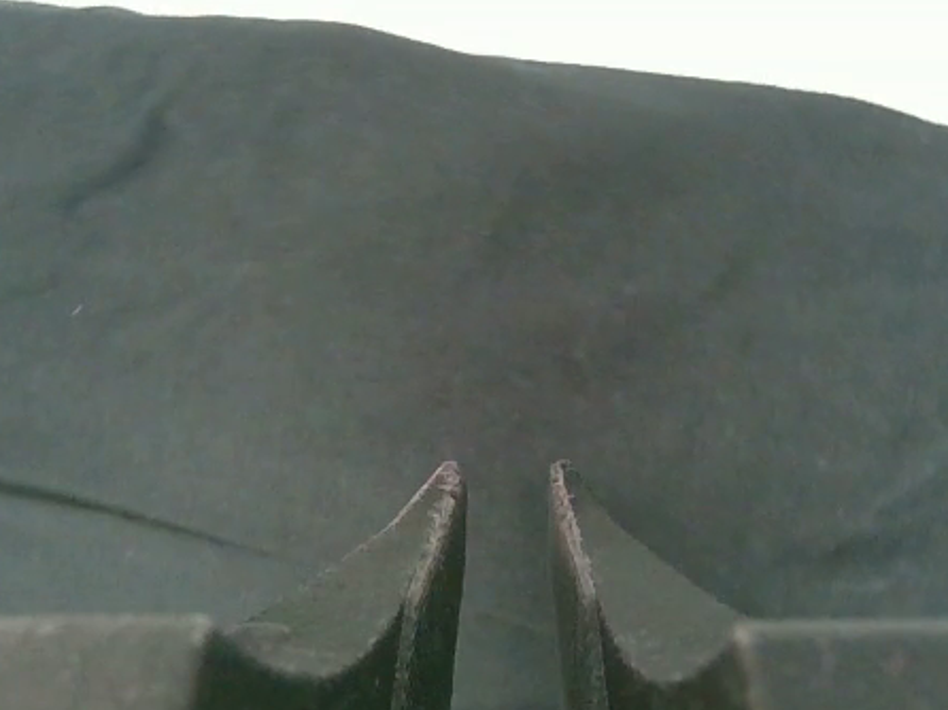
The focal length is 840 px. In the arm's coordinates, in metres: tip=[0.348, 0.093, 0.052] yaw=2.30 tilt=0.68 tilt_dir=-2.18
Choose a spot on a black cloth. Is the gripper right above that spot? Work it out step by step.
Black cloth: pixel (188, 281)
Spot straight below the gripper: (535, 431)
Offset right in the image ≈ -0.080 m
Offset up in the image ≈ 0.032 m
Image right, in the arm's axes = (cos(yaw), sin(yaw)) = (cos(2.30), sin(2.30)) = (-0.666, 0.746)
Image up, in the arm's axes = (-sin(yaw), cos(yaw)) = (-0.746, -0.666)
Move = offset right × image right + offset up × image up = -0.080 × (-0.666, 0.746) + 0.032 × (-0.746, -0.666) = (0.029, -0.081) m
New position = tip + move = (0.348, 0.093) + (0.029, -0.081) = (0.377, 0.012) m
Length of the move = √(0.029² + (-0.081)²) = 0.086 m
Lined up (within 0.02 m)? 0.086 ≥ 0.02, so no
